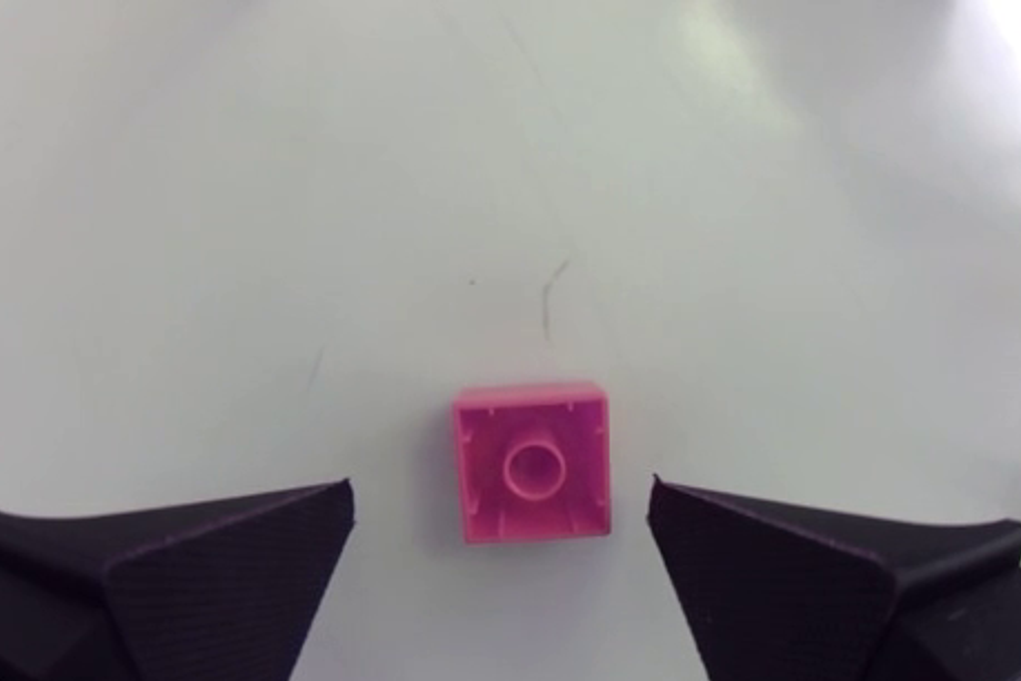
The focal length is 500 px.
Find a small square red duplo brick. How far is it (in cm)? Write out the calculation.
Location: (532, 426)
Opposite edges: (457, 467), (608, 457)
Span in pixels = √((608 - 457)² + (467 - 457)²) = 151 px
Real span ≈ 3.2 cm
Depth = focal length · real span / span in pixels = 500 · 3.2 / 151 = 10.6 cm
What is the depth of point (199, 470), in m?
0.130
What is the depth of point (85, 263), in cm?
12.4
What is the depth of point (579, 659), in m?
0.132
